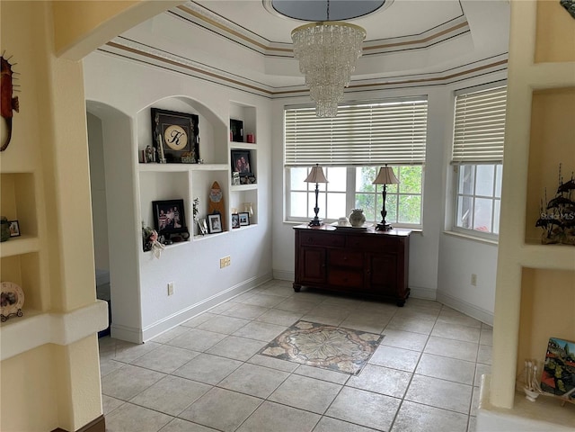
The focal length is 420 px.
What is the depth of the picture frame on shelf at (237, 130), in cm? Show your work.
Edges: (236, 119), (237, 142)
Actual size ≈ 28.3 cm
Size in the image = √((237 − 236)² + (142 − 119)²) = 23 px
Depth = focal length × actual size / size in the image = 420 × 28.3 / 23 = 516.8 cm
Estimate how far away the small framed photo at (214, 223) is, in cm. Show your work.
Edges: (214, 213), (214, 233)
Actual size ≈ 22.7 cm
Size in the image = 233 − 213 = 20 px
Depth = focal length × actual size / size in the image = 420 × 22.7 / 20 = 476.7 cm
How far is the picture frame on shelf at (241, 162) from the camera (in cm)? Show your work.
Edges: (241, 149), (241, 176)
Actual size ≈ 34.1 cm
Size in the image = 176 − 149 = 27 px
Depth = focal length × actual size / size in the image = 420 × 34.1 / 27 = 530.4 cm
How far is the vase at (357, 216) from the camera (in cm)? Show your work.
Edges: (357, 208), (357, 227)
Actual size ≈ 22.5 cm
Size in the image = 227 − 208 = 19 px
Depth = focal length × actual size / size in the image = 420 × 22.5 / 19 = 497.4 cm
